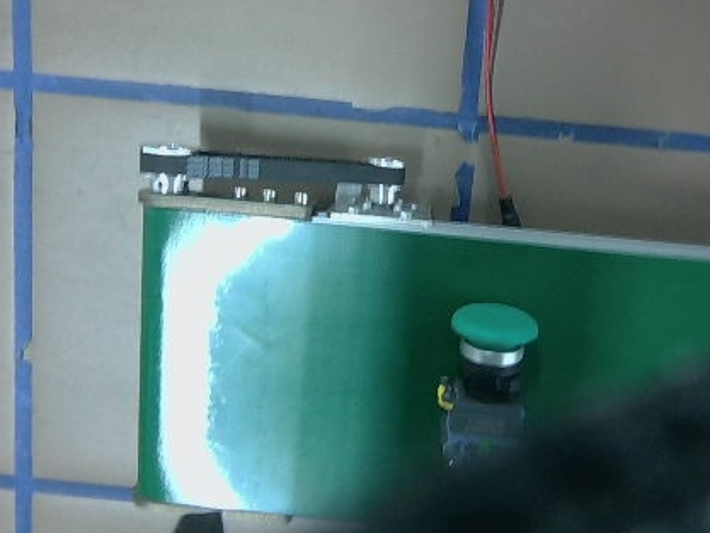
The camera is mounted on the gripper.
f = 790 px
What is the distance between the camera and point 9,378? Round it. 0.47 m.
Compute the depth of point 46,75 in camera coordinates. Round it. 0.43 m.
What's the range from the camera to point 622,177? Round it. 0.42 m.
